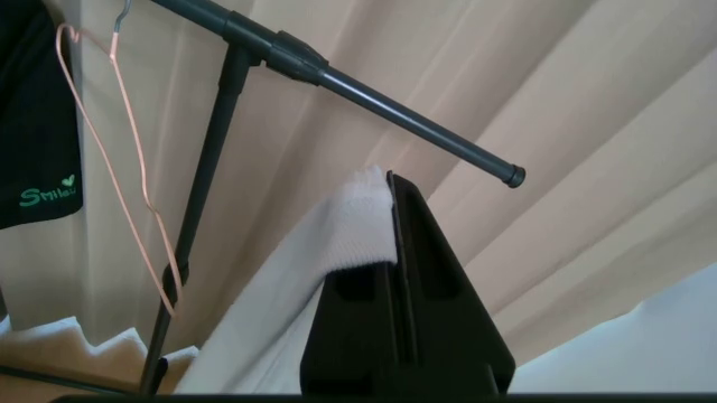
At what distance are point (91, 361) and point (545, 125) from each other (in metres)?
1.33

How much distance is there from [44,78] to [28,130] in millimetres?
85

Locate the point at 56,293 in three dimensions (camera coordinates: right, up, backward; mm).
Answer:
(-827, -256, -1002)

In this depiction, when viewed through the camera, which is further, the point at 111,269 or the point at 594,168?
the point at 111,269

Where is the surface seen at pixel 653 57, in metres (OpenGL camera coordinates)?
(0.401, 0.194, -0.488)

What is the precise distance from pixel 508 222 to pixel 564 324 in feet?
1.43

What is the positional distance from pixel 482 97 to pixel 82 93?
0.61 meters

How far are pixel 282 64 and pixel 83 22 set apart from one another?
379 mm

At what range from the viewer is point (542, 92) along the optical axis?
0.53 metres

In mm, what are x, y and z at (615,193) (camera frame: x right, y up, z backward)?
(470, 15, -655)

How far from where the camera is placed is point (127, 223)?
81.6cm

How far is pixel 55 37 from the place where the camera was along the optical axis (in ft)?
1.63

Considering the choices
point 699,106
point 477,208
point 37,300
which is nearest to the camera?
point 699,106

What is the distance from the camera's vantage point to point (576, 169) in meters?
0.62

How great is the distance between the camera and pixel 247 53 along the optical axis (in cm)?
31.3

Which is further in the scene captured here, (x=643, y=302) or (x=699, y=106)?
(x=643, y=302)

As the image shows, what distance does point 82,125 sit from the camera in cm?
59.9

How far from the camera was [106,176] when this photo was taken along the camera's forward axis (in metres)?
0.69

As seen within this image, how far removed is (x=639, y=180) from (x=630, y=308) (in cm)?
42.5

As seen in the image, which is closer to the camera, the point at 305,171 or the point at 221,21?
the point at 221,21

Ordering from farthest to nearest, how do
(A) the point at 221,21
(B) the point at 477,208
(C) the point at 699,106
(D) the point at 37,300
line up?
(D) the point at 37,300
(B) the point at 477,208
(C) the point at 699,106
(A) the point at 221,21

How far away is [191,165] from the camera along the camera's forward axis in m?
0.69

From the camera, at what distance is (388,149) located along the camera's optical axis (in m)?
0.63
